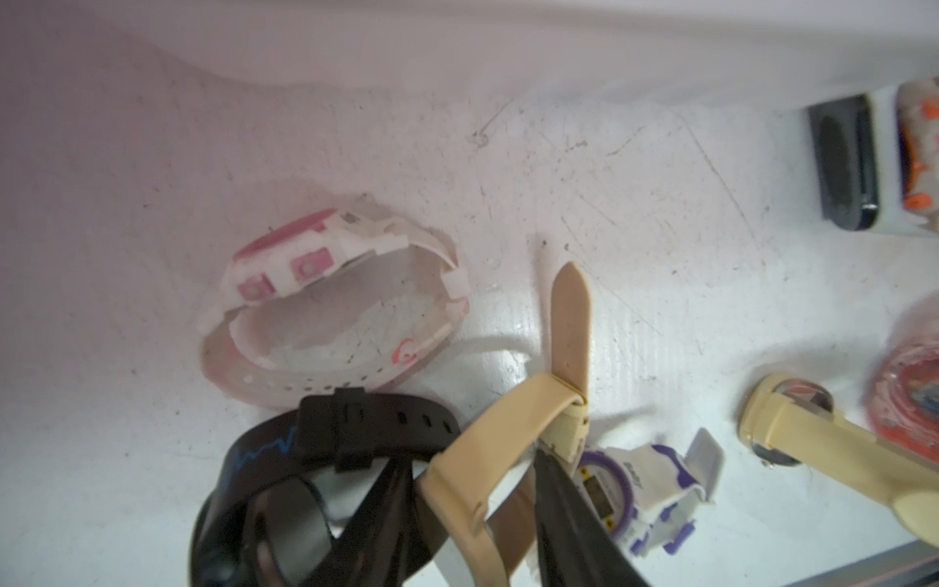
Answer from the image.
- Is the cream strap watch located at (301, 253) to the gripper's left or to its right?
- Left
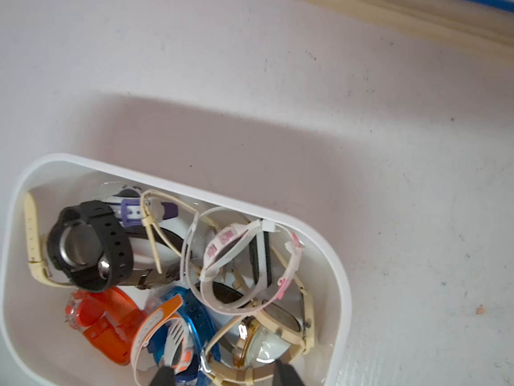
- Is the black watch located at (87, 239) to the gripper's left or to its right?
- Left
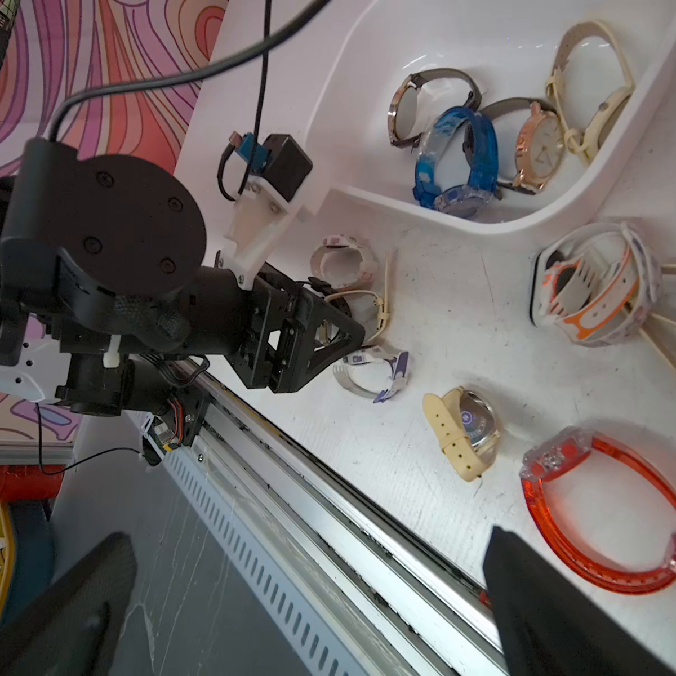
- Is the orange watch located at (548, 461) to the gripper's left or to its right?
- Right
